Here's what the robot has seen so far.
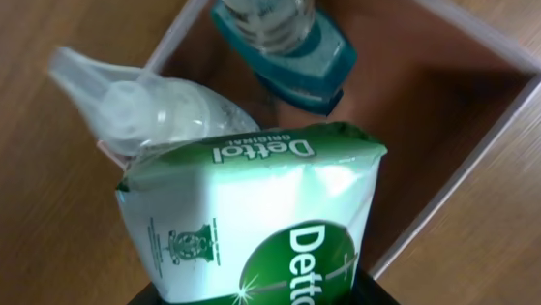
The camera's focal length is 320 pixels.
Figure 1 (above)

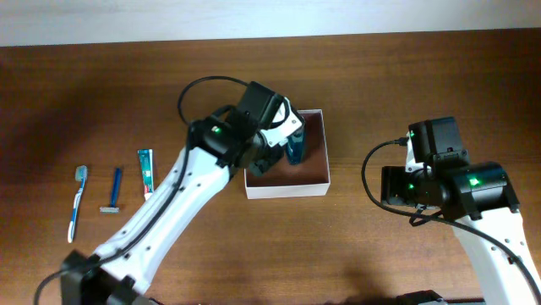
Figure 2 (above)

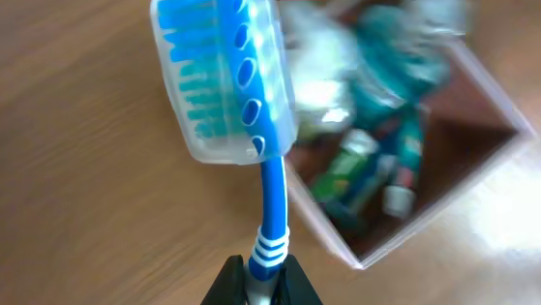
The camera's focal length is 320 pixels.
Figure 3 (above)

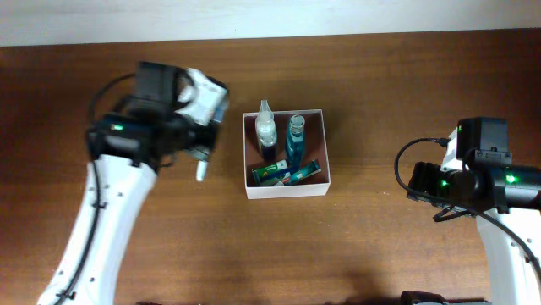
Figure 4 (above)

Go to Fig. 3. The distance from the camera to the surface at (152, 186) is 34 centimetres.
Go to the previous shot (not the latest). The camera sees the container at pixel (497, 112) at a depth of 28 centimetres.
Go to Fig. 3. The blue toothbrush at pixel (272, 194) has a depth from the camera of 8 centimetres.
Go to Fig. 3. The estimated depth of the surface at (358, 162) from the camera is 32 centimetres.
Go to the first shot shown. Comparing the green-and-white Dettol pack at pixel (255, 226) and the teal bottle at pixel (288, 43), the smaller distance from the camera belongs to the green-and-white Dettol pack.
